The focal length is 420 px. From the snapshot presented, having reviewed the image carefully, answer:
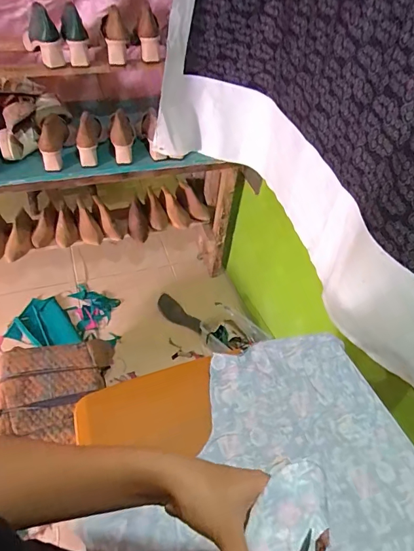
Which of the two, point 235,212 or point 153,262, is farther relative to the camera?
point 153,262

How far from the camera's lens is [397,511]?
1.882 feet

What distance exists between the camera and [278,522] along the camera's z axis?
33.5 cm

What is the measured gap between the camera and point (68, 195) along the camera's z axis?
2066 mm

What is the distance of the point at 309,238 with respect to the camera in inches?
41.55

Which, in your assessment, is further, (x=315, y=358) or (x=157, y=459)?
(x=315, y=358)

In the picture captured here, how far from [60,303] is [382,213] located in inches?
51.47

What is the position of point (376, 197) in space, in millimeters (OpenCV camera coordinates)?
(310, -144, 760)

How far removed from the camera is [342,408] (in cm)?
67.4

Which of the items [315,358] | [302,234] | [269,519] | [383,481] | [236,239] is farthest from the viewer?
[236,239]

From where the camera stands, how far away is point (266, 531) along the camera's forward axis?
331 millimetres

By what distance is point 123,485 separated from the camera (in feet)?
1.091

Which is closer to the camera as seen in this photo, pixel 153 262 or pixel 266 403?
pixel 266 403

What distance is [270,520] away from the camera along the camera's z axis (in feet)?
1.099

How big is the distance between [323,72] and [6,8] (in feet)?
3.225

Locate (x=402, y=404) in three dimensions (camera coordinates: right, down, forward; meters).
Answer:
(0.441, 0.291, 0.946)

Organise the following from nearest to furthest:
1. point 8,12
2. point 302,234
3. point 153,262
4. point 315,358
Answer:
point 315,358
point 302,234
point 8,12
point 153,262

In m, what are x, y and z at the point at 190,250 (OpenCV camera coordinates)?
(-0.076, -0.113, 1.892)

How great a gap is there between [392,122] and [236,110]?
63.3 centimetres

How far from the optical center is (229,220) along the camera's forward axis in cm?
156.7

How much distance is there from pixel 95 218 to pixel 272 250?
703mm

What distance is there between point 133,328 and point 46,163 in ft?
2.252

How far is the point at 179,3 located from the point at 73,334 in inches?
44.48
